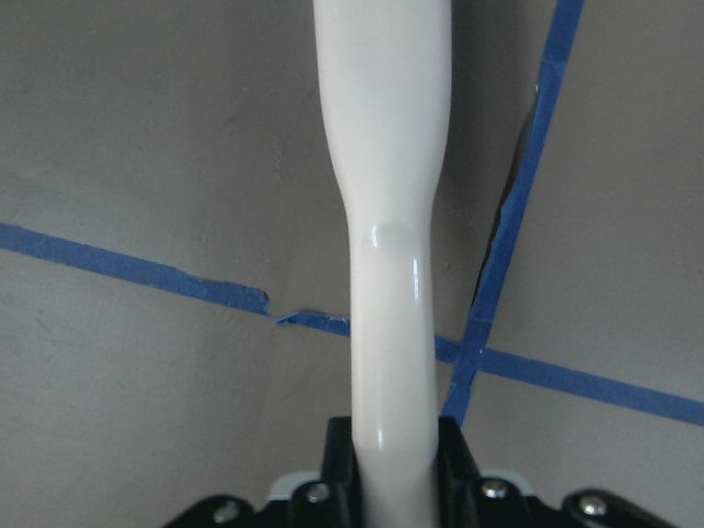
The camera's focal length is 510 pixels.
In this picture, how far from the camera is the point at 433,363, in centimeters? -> 14.0
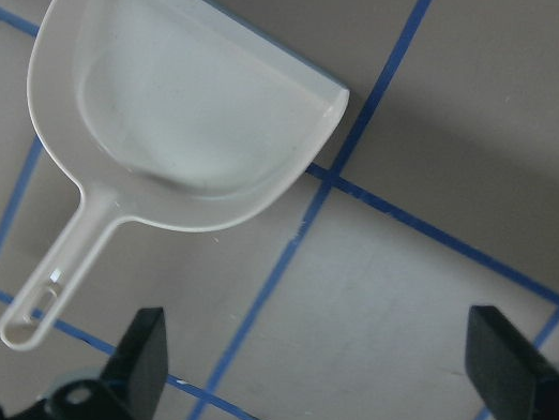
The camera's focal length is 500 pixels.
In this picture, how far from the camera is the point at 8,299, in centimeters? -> 45.8
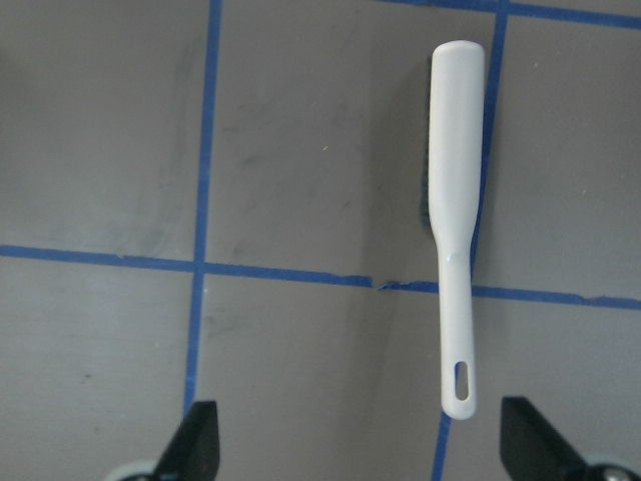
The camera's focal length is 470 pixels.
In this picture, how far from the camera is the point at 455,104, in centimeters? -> 34.2
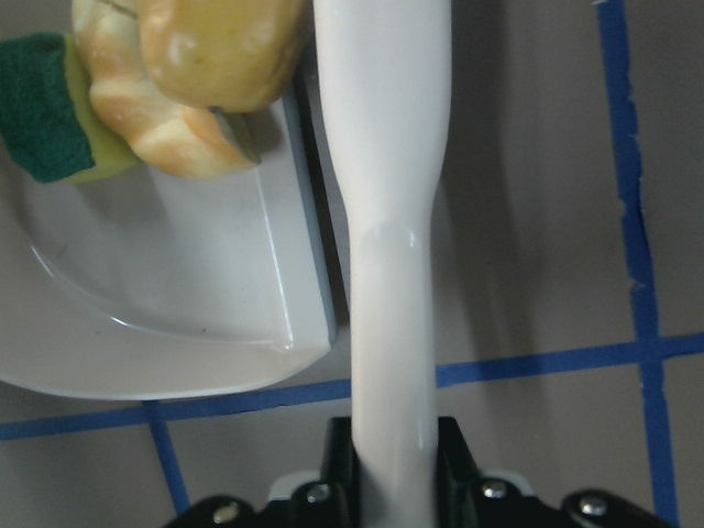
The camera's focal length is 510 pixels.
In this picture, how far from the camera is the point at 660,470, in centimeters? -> 22.6
